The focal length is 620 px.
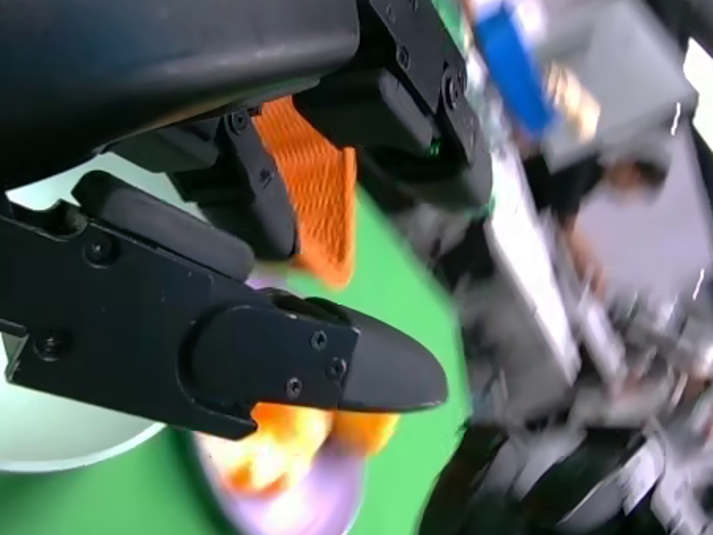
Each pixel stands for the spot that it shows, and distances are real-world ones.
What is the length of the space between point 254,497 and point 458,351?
0.561 metres

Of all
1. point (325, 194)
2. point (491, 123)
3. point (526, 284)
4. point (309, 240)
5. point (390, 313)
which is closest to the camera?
point (309, 240)

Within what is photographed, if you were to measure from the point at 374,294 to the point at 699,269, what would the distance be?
185.42 inches

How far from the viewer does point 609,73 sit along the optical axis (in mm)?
1475

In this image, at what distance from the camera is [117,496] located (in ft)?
1.074

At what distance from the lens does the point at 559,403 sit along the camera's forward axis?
3.821 metres

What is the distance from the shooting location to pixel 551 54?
156.4cm

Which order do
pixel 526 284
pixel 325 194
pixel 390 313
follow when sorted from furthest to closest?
pixel 526 284
pixel 390 313
pixel 325 194

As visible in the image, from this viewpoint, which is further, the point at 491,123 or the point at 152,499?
the point at 491,123

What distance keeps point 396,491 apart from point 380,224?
13.80 inches

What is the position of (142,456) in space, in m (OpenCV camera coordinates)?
(-0.118, 0.104, 0.351)

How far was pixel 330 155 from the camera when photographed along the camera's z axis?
56.4cm

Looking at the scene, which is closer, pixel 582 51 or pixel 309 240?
pixel 309 240

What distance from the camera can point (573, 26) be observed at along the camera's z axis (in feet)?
5.171

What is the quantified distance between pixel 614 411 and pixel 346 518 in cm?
295.6

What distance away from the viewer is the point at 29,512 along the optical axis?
0.933ft

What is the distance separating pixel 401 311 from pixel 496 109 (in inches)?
24.09

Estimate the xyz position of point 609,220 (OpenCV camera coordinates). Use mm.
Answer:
(1909, -358, 4607)

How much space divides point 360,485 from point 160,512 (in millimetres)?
190

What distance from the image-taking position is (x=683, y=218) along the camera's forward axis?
14.953 ft

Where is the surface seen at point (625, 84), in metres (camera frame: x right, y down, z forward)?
(0.646, -0.439, 1.443)

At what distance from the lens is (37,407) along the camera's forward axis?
0.901 feet
